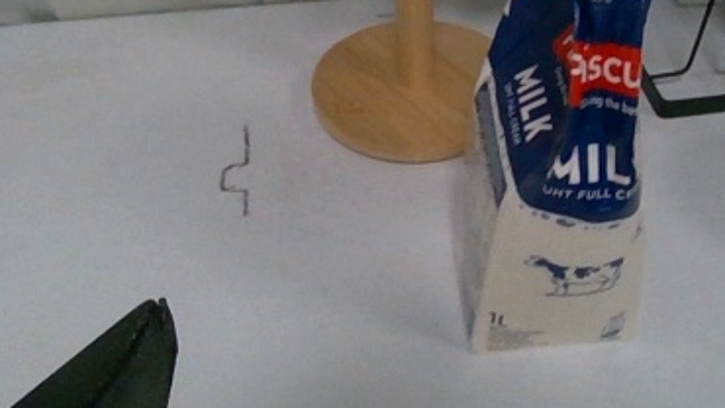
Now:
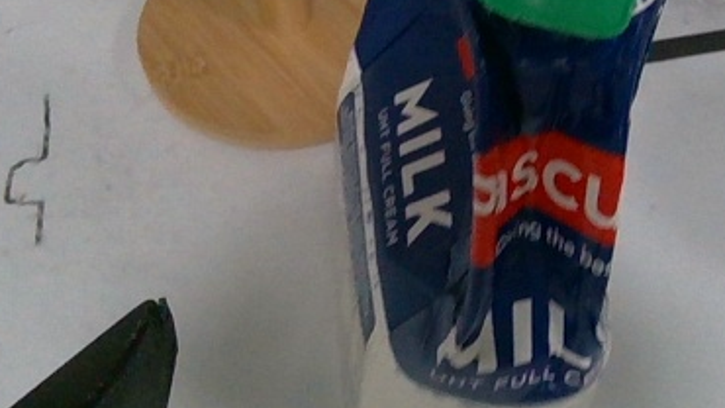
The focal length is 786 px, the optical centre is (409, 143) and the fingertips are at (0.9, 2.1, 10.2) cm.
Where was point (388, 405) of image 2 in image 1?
[511, 244]
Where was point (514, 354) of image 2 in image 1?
[588, 176]
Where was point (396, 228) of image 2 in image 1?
[519, 137]
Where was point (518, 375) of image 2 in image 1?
[590, 190]
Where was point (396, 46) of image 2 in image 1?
[516, 50]
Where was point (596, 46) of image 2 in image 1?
out of view
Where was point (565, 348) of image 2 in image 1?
[616, 174]
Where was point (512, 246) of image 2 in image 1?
[588, 108]
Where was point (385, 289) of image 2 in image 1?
[513, 166]
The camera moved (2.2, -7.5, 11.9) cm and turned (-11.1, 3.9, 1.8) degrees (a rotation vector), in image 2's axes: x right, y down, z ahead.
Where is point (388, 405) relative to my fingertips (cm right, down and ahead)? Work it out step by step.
Match in image 1: (511, 244)
Lens distortion: small
Without the rotation = (511, 244) rotated by (11.1, -3.9, -1.8) degrees = (457, 89)
Parallax in y = 89 − 405 = -316 px
Pixels from centre = 89 − 143 = -54 px
Depth = (focal length × move down − pixels from centre × move ahead) / parallax = (786 × (-7.5) − (-54) × 11.9) / (-316) = (-5895 − (-642.6)) / (-316) = -5252.4 / (-316) = 16.6 cm
Right of the camera = (x − centre x) × depth / focal length = (388 − 409) × 16.6 / 786 = -0.4 cm
Down from the camera = (y − centre y) × depth / focal length = (405 − 143) × 16.6 / 786 = 5.5 cm
From the fingertips = (right, down, depth) − fingertips = (-0.4, 5.5, 16.6) − (0.9, 2.1, 10.2) = (-1.3, 3.4, 6.4) cm
Between the fingers? no
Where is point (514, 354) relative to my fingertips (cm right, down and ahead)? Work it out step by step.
Match in image 1: (588, 176)
Lens distortion: small
Without the rotation = (588, 176) rotated by (11.1, -3.9, -1.8) degrees = (533, 18)
Parallax in y = 18 − 354 = -336 px
Pixels from centre = 18 − 143 = -125 px
Depth = (focal length × move down − pixels from centre × move ahead) / parallax = (786 × (-7.5) − (-125) × 11.9) / (-336) = (-5895 − (-1487.5)) / (-336) = -4407.5 / (-336) = 13.1 cm
Right of the camera = (x − centre x) × depth / focal length = (514 − 409) × 13.1 / 786 = 1.8 cm
Down from the camera = (y − centre y) × depth / focal length = (354 − 143) × 13.1 / 786 = 3.5 cm
From the fingertips = (right, down, depth) − fingertips = (1.8, 3.5, 13.1) − (0.9, 2.1, 10.2) = (0.9, 1.4, 2.9) cm
Between the fingers? no
